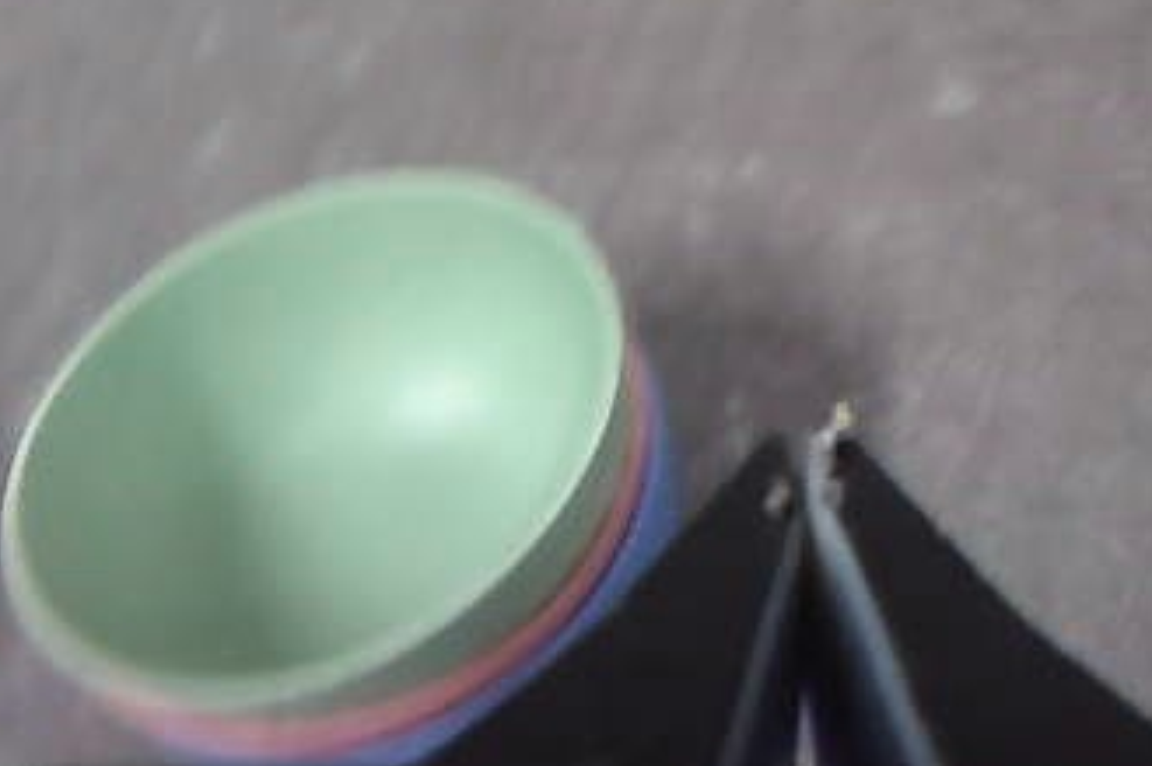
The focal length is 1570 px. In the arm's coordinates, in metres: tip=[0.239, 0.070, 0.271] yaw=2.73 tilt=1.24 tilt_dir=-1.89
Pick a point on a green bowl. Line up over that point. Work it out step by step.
Green bowl: pixel (316, 428)
Where the gripper would land: below the picture
Offset right in the picture ≈ -0.202 m
Offset up in the picture ≈ 0.217 m
Picture right, in the arm's axes = (cos(yaw), sin(yaw)) = (cos(2.73), sin(2.73)) = (-0.916, 0.400)
Picture up, in the arm's axes = (-sin(yaw), cos(yaw)) = (-0.400, -0.916)
Move = offset right × picture right + offset up × picture up = -0.202 × (-0.916, 0.400) + 0.217 × (-0.400, -0.916) = (0.098, -0.280) m
Target = tip + move = (0.239, 0.070) + (0.098, -0.280) = (0.337, -0.210) m
Length of the move = √(0.098² + (-0.280)²) = 0.297 m
Lined up before the move (within 0.02 m)? 0.297 ≥ 0.02, so no
